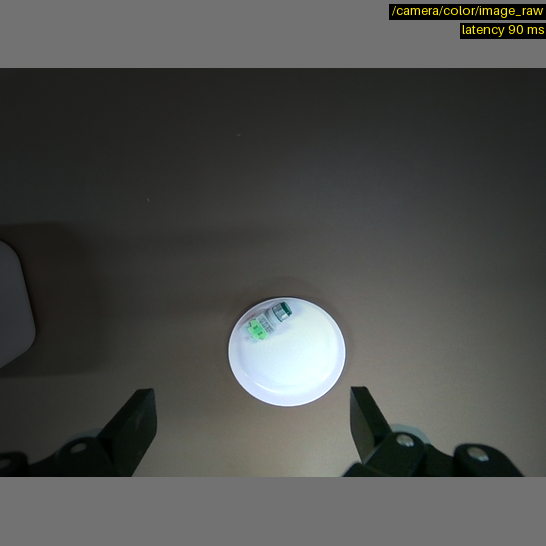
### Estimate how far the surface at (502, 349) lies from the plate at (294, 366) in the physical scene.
approximately 331 millimeters

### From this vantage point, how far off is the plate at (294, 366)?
approximately 540 millimeters

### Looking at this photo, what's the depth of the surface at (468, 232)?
approximately 488 millimeters

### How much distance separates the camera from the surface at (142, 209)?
approximately 503 millimeters

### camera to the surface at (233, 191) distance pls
approximately 492 millimeters

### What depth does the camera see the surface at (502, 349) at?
approximately 521 millimeters

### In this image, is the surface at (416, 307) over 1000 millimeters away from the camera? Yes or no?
no

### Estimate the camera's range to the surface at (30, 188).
approximately 503 millimeters

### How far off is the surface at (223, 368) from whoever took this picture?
approximately 549 millimeters

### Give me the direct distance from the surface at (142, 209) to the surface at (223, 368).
approximately 286 millimeters

